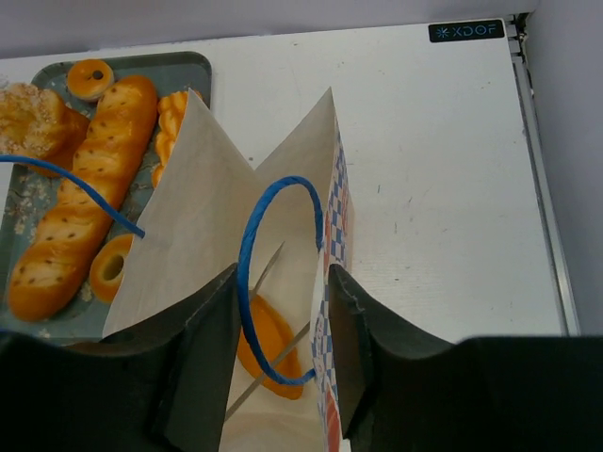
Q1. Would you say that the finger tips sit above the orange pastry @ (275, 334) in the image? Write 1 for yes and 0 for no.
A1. 1

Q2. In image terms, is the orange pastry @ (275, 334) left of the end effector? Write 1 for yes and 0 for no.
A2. 1

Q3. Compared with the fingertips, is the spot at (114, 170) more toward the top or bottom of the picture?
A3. top

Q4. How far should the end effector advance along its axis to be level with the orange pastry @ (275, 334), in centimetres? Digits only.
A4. 9.5

